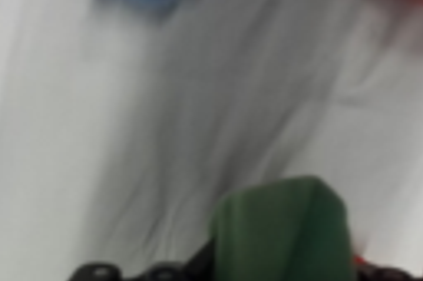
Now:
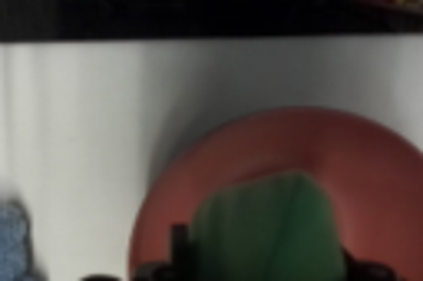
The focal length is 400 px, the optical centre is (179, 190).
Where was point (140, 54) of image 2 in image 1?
out of view
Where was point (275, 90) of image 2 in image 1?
out of view
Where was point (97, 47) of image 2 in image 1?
out of view
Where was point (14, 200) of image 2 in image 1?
out of view
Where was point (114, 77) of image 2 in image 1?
out of view
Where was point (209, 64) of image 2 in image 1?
out of view
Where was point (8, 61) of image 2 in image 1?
out of view
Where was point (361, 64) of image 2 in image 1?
out of view
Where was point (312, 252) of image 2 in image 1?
on the gripper
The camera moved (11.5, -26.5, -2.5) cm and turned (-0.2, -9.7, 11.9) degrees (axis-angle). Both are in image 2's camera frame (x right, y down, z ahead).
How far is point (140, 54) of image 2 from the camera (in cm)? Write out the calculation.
Match in image 1: out of view, so can't triangulate
Depth by eye ≈ 24.8 cm
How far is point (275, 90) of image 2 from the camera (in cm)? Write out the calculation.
Match in image 1: out of view, so can't triangulate
Depth by eye ≈ 24.6 cm
